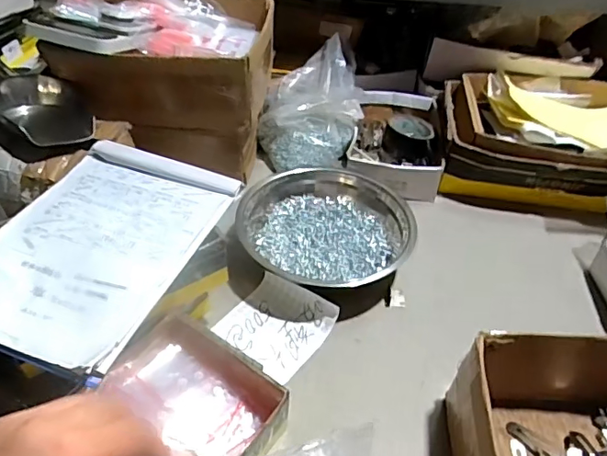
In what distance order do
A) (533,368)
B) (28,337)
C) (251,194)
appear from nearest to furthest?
(28,337) < (533,368) < (251,194)

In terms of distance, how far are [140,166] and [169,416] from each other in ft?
1.045

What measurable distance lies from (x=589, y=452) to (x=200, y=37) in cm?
76.6

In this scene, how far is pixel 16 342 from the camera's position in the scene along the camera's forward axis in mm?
468

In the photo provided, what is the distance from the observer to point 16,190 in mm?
676

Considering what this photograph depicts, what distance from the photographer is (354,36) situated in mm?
1069

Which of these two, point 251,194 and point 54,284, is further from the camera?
point 251,194

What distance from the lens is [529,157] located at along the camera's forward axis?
83.4 cm

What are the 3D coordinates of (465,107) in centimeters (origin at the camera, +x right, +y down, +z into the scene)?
(27.8, -20.9, 92.5)

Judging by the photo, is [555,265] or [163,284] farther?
[555,265]

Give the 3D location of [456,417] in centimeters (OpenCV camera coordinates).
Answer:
(16.4, 20.4, 57.6)

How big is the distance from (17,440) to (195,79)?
1.997 feet

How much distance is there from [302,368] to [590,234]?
50.5 cm

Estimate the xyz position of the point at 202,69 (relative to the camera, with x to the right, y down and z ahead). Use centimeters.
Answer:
(-14.6, -22.8, 74.2)

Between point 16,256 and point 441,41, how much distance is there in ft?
2.663

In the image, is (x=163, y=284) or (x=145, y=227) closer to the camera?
(x=163, y=284)

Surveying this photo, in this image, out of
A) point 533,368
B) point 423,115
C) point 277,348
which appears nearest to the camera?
point 533,368

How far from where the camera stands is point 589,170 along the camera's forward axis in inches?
32.28

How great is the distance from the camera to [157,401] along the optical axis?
0.546m

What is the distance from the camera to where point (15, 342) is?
46.8cm

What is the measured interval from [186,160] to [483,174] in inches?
19.62

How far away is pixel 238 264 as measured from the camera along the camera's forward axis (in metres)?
0.752

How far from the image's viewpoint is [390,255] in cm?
76.7
